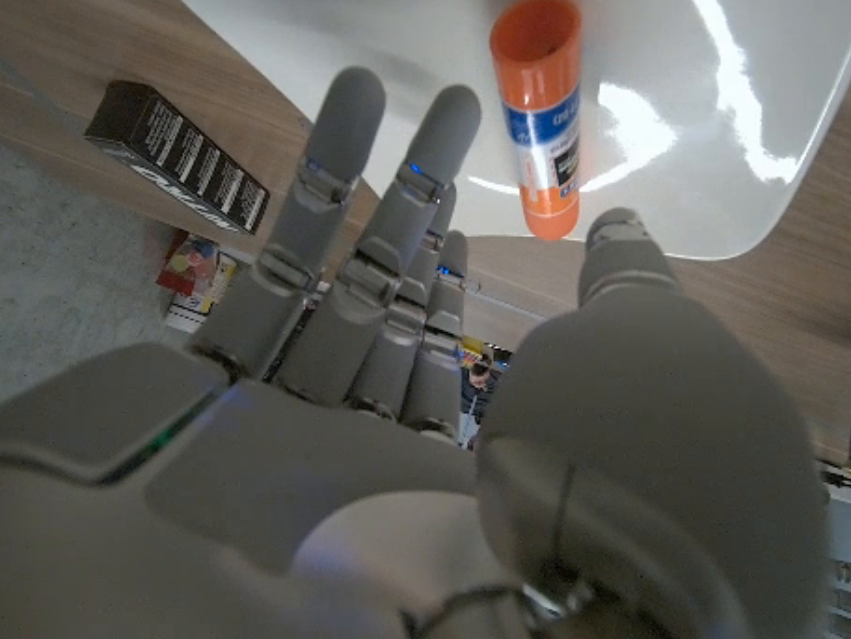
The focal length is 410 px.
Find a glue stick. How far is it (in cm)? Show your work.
Pixel: (540, 107)
Opposite edges: (505, 114), (578, 116)
Size in the image = √((578 - 505)² + (116 - 114)²) = 73 px
Physical size ≈ 2.4 cm
Depth = focal length × physical size / size in the image = 410 × 2.4 / 73 = 13.5 cm
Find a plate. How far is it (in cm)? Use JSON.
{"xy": [784, 138], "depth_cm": 13.6}
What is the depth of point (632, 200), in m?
0.189
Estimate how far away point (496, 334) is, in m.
0.640
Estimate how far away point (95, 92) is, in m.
0.315
